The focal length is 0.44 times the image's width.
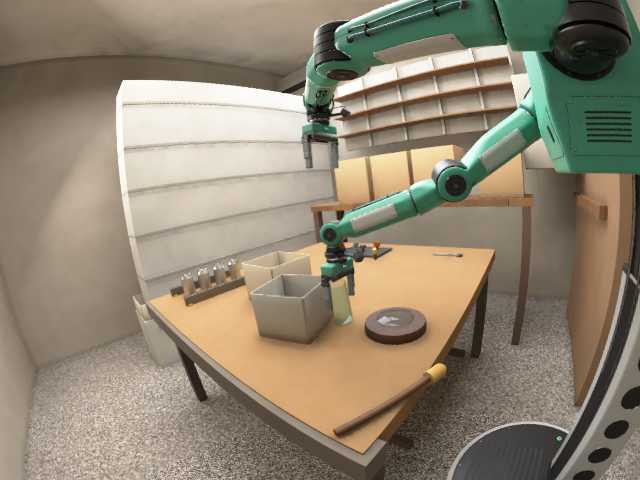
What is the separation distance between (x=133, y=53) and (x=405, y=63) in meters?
2.976

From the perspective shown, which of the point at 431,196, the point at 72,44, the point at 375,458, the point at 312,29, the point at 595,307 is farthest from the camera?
the point at 312,29

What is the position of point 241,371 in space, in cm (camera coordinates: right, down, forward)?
(-21.9, 36.6, 70.0)

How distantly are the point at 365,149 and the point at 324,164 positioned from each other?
0.506 meters

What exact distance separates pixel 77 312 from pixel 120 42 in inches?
107.82

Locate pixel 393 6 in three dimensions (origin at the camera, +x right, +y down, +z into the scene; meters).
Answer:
(0.102, -0.323, 0.283)

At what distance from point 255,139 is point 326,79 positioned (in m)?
2.143

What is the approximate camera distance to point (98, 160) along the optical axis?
208.5cm

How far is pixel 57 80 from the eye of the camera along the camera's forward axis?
5.158ft

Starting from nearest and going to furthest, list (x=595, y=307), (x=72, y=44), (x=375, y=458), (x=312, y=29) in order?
(x=375, y=458) < (x=595, y=307) < (x=72, y=44) < (x=312, y=29)

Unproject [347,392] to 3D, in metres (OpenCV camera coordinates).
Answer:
(0.064, 0.353, 0.580)

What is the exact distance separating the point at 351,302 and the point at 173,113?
1.932 m

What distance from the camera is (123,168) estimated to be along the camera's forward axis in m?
1.655

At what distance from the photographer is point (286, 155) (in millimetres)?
2739

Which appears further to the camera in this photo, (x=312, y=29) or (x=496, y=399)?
(x=312, y=29)

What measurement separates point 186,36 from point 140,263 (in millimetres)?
2358

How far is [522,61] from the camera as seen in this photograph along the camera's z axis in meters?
1.677

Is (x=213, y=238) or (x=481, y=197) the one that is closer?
(x=481, y=197)

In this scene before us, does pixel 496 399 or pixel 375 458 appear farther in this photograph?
pixel 496 399

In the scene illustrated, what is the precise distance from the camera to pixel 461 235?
2.531m

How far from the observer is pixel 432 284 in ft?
3.742

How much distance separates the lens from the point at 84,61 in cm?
174.4

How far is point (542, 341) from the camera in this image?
4.824ft
